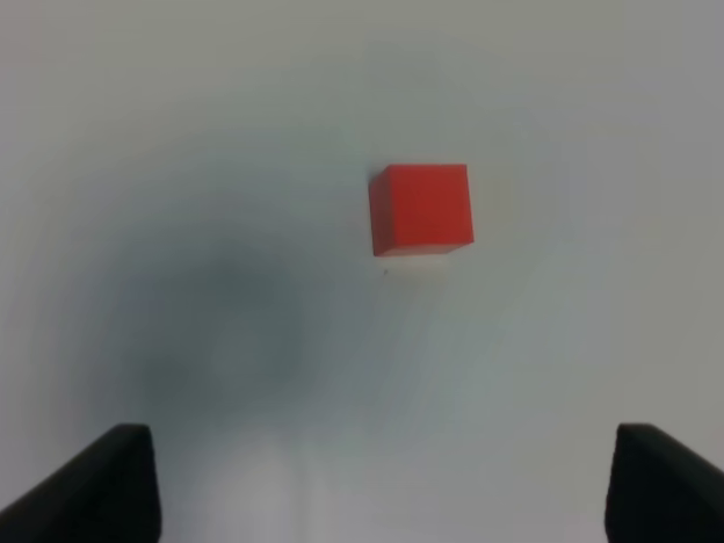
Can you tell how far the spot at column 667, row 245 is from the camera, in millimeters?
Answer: 416
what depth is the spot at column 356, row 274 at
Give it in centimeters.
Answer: 36.6
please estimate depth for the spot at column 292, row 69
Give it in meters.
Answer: 0.387
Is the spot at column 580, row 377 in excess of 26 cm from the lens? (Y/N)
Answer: Y.
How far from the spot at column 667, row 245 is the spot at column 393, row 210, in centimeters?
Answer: 18.4
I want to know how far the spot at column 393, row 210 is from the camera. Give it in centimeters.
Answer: 33.4
